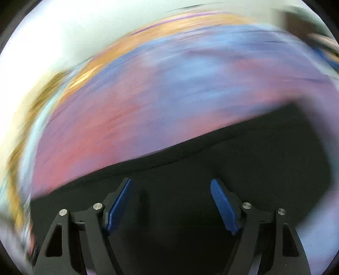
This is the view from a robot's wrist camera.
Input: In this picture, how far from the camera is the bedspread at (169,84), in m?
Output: 0.177 meters.
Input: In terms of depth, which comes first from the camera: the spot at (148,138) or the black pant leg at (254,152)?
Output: The black pant leg at (254,152).
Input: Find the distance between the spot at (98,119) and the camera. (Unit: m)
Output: 0.211 meters.
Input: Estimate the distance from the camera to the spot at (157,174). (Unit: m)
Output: 0.128 meters.
